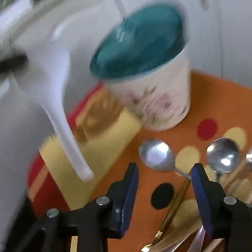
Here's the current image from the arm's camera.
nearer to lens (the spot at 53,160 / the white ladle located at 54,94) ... The white ladle located at 54,94.
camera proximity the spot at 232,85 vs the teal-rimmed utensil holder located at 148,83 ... The teal-rimmed utensil holder located at 148,83.
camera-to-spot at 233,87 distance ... 0.229 metres.
